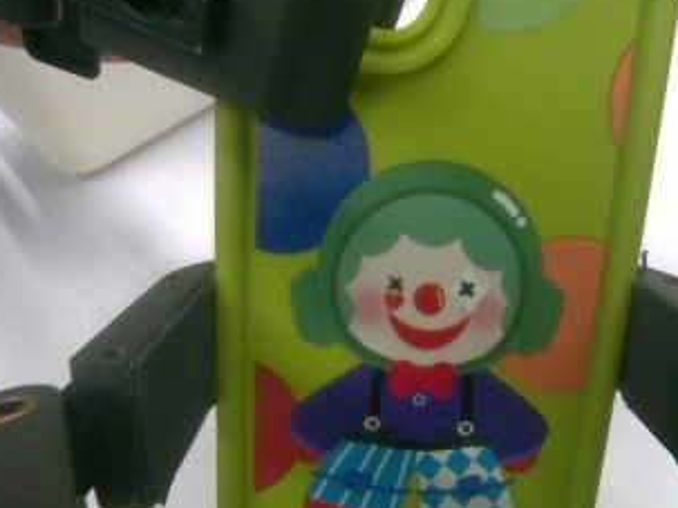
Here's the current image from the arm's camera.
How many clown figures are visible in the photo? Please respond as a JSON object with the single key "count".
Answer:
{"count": 1}
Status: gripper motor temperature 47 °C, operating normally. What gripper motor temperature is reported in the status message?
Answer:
47 °C
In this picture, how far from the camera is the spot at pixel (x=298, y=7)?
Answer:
6.2 cm
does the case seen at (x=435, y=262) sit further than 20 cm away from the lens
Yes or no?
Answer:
no
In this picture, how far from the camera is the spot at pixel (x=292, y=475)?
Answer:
8.5 cm
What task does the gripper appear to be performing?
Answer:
Gripping a phone case
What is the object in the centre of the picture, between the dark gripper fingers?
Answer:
A lime-green phone case
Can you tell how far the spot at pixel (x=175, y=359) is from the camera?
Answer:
6.8 cm
